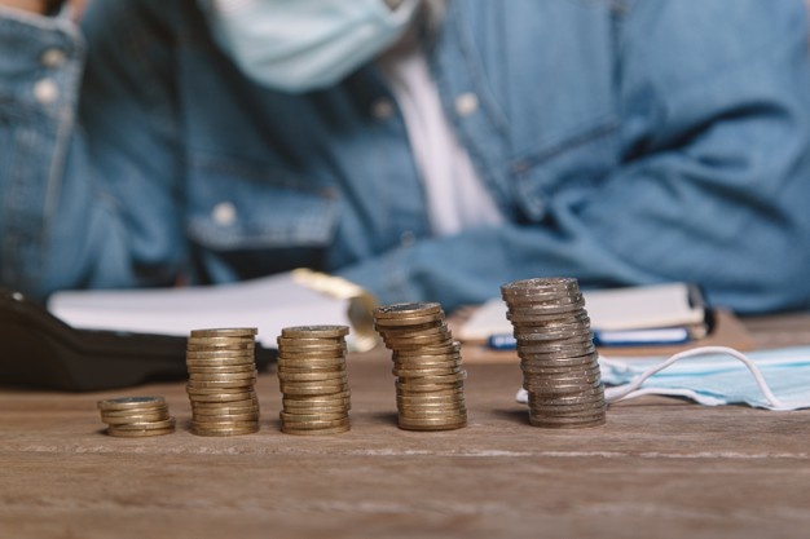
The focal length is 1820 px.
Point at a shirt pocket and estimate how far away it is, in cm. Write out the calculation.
Position in the image: (258, 207)
Endpoints: (186, 197), (337, 217)
Size in pixels = √((337 - 186)² + (217 - 197)²) = 152 px
Physical size ≈ 11.7 cm
Depth = focal length × physical size / size in pixels = 1820 × 11.7 / 152 = 140.1 cm
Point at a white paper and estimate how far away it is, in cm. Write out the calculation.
Position in the image: (203, 306)
Endpoints: (51, 309), (346, 306)
Size in pixels = √((346 - 51)² + (309 - 306)²) = 295 px
Physical size ≈ 17.4 cm
Depth = focal length × physical size / size in pixels = 1820 × 17.4 / 295 = 107.3 cm
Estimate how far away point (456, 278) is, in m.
1.263
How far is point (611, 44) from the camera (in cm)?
138.9
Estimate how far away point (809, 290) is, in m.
1.300
